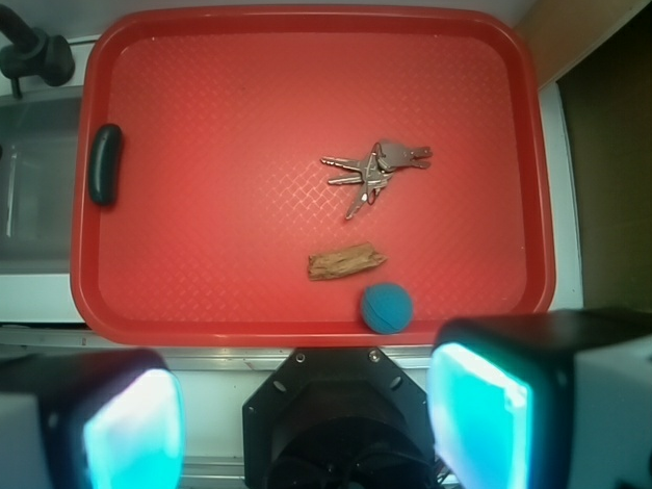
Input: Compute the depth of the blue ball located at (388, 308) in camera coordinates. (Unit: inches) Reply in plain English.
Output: In this image, the depth of the blue ball located at (388, 308) is roughly 10.4 inches.
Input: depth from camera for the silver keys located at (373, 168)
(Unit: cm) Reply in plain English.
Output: Along the camera's viewing axis, the silver keys located at (373, 168) is 30.2 centimetres out.
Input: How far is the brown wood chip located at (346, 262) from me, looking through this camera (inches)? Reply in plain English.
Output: In this image, the depth of the brown wood chip located at (346, 262) is roughly 11.4 inches.
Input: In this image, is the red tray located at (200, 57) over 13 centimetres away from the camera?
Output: yes
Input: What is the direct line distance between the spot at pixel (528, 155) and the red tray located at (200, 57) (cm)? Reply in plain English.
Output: From the spot at pixel (528, 155) to the red tray located at (200, 57) it is 31.1 centimetres.
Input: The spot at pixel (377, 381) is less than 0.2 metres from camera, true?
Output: no
